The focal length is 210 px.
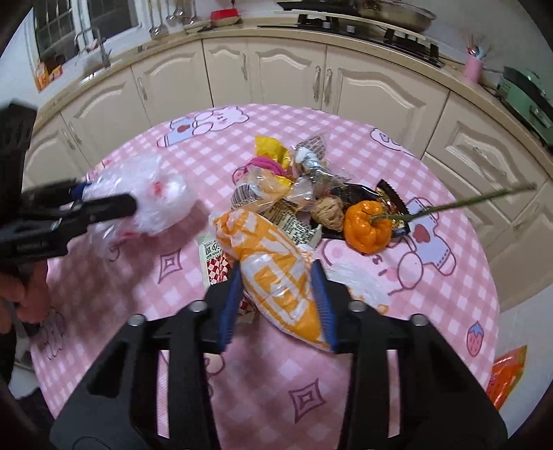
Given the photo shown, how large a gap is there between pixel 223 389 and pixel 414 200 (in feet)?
0.777

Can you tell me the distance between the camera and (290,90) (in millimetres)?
760

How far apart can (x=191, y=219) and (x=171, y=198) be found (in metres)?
0.042

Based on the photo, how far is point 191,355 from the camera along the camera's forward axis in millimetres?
51

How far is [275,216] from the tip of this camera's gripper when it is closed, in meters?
0.048

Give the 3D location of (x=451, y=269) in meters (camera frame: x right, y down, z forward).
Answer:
(0.159, 0.052, 0.143)

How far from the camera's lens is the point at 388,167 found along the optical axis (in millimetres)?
219

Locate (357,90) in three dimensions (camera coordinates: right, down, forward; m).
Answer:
(0.256, -0.395, 0.572)

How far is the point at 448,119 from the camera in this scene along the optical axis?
40.9 centimetres

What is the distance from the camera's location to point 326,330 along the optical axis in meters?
0.078

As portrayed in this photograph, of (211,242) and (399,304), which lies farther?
(211,242)

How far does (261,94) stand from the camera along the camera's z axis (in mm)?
884

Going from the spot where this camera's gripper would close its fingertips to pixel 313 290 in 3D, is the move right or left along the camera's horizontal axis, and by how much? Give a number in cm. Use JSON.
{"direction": "right", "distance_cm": 1.8}

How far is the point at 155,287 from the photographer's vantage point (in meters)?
0.144

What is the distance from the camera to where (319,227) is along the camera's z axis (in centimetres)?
16.1

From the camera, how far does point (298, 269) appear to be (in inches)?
4.43

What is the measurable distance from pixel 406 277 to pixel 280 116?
25.8 centimetres

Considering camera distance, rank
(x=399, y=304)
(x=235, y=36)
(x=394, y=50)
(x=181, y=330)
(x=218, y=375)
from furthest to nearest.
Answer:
(x=235, y=36) → (x=394, y=50) → (x=399, y=304) → (x=218, y=375) → (x=181, y=330)

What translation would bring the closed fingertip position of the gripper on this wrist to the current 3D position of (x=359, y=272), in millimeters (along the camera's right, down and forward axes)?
(59, 7, 17)

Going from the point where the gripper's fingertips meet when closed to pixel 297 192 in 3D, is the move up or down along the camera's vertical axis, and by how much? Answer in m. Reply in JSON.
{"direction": "up", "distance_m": 0.051}

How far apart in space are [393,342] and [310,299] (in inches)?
2.08

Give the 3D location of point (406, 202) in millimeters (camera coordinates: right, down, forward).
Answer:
(131, -11, 189)

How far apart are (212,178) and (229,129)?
95mm

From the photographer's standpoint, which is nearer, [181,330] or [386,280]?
[181,330]

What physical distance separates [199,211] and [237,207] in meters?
0.052

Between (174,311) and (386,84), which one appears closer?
(174,311)

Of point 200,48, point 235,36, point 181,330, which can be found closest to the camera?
point 181,330
